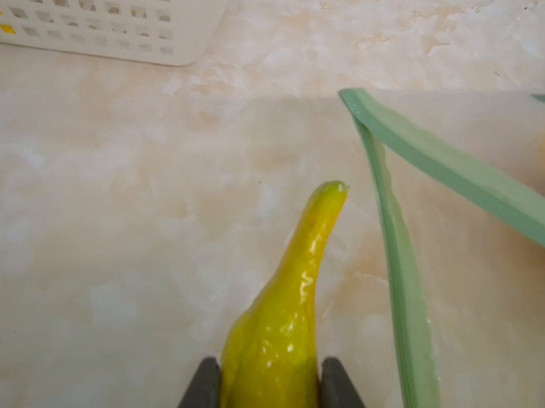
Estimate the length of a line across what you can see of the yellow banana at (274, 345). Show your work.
True size: about 2.1 cm
Opposite edges: (226, 342), (315, 348)
Size in the image = sqrt((315 - 226)^2 + (348 - 342)^2) = 89 px
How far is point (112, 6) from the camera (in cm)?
16.4
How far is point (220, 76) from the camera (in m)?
0.216
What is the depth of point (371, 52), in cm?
25.3
